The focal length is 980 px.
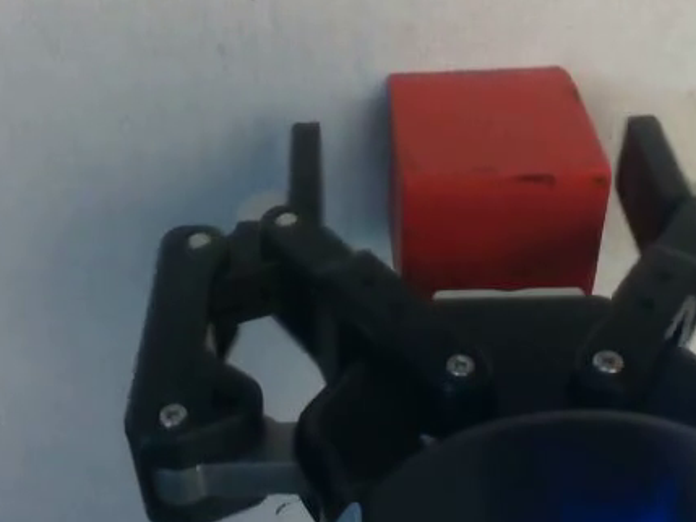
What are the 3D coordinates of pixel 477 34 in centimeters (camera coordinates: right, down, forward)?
(3.4, -5.9, 25.8)

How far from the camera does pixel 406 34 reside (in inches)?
10.16

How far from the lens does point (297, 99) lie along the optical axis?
0.269m

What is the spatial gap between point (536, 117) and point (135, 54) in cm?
10.5

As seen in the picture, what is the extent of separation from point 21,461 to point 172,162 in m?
0.144

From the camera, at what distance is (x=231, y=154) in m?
0.279

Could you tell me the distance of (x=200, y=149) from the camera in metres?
0.278

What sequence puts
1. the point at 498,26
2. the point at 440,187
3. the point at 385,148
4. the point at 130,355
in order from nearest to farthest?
the point at 440,187
the point at 498,26
the point at 385,148
the point at 130,355

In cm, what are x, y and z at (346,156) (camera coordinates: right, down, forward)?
(0.0, -3.0, 28.0)

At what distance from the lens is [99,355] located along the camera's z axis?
1.069 feet

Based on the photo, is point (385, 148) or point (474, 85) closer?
point (474, 85)

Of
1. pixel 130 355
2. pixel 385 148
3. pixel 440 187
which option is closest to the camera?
pixel 440 187

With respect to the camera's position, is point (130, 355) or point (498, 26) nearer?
point (498, 26)

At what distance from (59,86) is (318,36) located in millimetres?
71

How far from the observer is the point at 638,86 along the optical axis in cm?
26.9

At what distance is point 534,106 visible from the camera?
24.8 cm

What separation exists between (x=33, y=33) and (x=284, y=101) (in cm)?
6.6

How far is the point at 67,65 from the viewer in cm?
26.2

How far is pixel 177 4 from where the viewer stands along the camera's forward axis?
252 millimetres

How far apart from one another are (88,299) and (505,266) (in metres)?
0.140

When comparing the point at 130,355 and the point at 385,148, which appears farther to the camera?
the point at 130,355

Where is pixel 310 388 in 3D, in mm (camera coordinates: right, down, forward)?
(-13, 44, 336)

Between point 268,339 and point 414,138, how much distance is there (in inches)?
4.27
